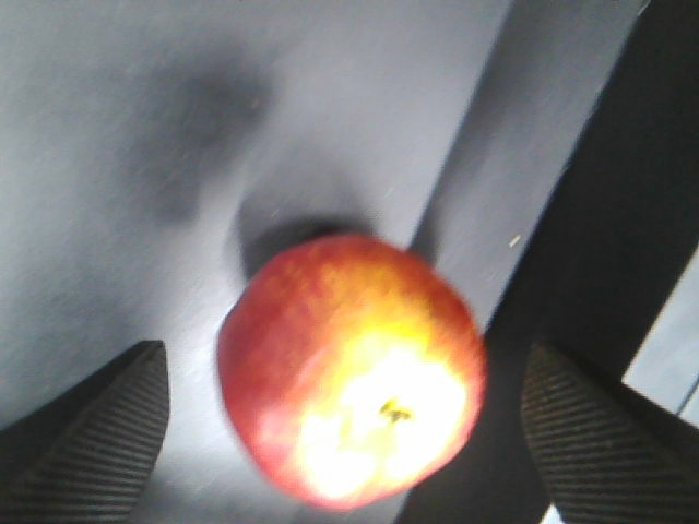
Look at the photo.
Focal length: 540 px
The side-to-side move that centers the gripper on the dark red apple is 0.001 meters right.
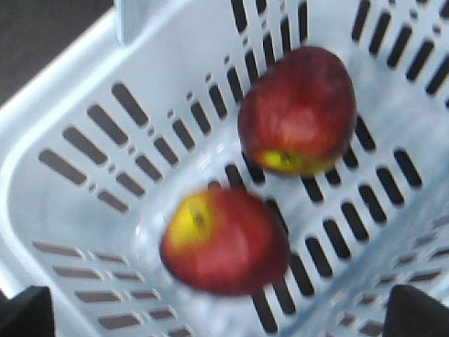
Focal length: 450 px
The side-to-side move that centers the gripper on the dark red apple @ [299, 112] is 0.047 meters right.
